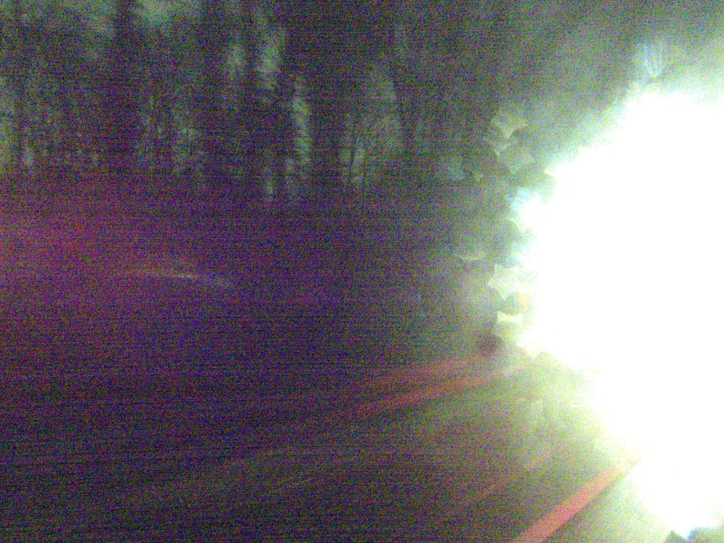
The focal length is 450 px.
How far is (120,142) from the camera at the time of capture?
20.0 ft

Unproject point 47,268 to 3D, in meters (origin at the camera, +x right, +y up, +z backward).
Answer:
(-3.29, 0.03, -4.69)

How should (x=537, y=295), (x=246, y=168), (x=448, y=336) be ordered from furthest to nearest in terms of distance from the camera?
(x=246, y=168) > (x=537, y=295) > (x=448, y=336)

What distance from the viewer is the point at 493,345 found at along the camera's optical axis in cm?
1041

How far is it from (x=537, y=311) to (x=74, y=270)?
10298 millimetres

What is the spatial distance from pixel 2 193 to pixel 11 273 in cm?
80

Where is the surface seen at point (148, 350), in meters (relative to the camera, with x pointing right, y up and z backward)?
(-4.11, -1.46, -8.68)

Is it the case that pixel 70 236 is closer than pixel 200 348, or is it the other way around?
pixel 70 236

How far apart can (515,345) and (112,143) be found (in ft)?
28.8

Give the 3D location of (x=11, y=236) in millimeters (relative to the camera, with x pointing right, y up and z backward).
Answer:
(-3675, 357, -4701)

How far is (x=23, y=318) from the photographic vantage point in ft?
16.2

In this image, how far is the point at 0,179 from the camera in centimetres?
443

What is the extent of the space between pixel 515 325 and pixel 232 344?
256 inches

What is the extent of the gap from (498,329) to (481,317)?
0.71 m

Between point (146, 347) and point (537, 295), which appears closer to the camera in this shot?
point (146, 347)

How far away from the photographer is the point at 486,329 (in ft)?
32.6

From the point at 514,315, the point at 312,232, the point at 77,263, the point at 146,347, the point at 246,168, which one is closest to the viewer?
the point at 77,263

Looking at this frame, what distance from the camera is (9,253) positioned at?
5044mm

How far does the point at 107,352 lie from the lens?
344 inches

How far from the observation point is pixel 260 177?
18776 millimetres

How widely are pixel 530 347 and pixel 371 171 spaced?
554cm

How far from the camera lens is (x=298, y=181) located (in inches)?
991

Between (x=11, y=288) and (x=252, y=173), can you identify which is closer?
(x=11, y=288)
